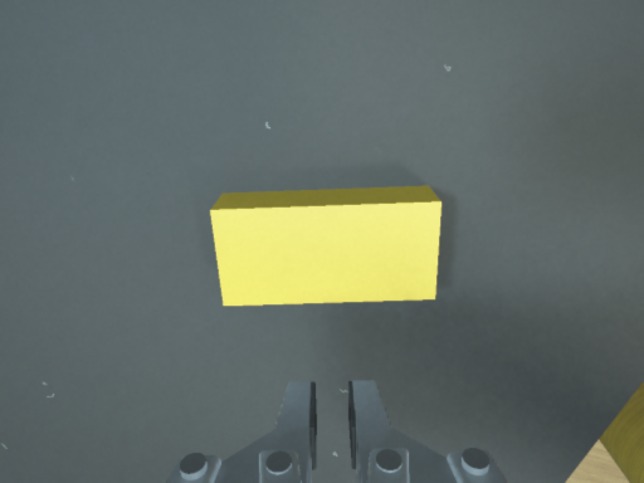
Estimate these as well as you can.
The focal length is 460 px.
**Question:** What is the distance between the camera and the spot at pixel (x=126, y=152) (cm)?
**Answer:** The spot at pixel (x=126, y=152) sits about 17.1 cm away.

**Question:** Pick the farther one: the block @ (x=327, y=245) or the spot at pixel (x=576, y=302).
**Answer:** The spot at pixel (x=576, y=302).

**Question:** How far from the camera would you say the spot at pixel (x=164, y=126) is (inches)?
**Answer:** I'd estimate 6.6 in.

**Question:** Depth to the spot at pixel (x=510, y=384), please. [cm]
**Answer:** I'd estimate 21.2 cm.

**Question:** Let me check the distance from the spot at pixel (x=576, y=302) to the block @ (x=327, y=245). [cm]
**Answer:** Estimated: 11.4 cm.

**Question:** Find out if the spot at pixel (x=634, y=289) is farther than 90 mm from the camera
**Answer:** Yes

